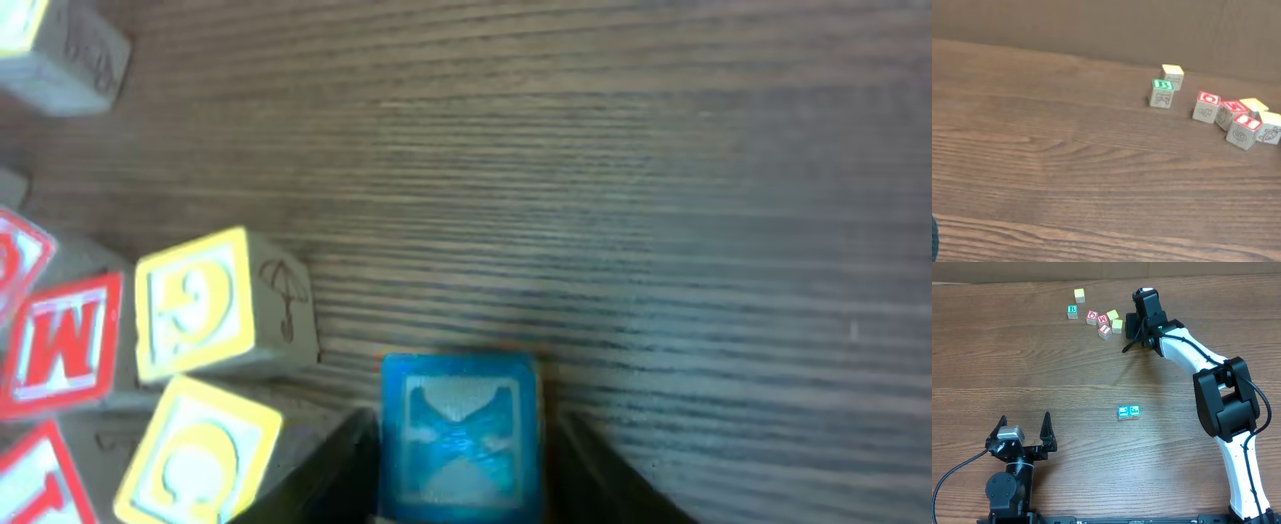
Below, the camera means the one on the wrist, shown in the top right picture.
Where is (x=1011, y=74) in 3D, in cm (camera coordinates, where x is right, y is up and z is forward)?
(-14.2, 8.5, 52.2)

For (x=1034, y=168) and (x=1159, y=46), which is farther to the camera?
(x=1159, y=46)

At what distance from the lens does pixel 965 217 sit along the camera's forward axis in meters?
0.300

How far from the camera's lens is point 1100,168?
37.3 cm

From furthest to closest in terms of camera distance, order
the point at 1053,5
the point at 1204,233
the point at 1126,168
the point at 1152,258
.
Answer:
the point at 1053,5
the point at 1126,168
the point at 1204,233
the point at 1152,258

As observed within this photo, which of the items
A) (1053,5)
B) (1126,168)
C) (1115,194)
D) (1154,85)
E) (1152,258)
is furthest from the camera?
(1053,5)

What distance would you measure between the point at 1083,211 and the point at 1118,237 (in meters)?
0.041

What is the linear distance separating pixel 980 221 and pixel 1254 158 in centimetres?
31.4

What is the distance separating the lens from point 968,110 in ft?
1.410

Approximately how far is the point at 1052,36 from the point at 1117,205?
1.235ft

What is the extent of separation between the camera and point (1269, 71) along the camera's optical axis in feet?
2.009

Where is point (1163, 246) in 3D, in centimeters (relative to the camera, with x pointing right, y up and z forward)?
(4.8, -9.7, 30.1)

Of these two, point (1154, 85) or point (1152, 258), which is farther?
point (1154, 85)

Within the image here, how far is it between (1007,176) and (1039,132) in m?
0.081

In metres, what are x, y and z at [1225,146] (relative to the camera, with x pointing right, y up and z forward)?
(0.149, -0.019, 0.435)

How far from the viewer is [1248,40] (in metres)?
0.582

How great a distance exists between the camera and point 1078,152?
38.9cm

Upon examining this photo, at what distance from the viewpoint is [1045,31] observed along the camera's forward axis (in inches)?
23.69

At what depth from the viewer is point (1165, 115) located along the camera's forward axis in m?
0.479

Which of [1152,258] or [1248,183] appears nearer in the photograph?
[1152,258]

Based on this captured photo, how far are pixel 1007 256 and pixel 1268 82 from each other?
0.542m

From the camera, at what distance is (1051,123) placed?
430 mm

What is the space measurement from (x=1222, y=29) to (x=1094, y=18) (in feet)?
0.713
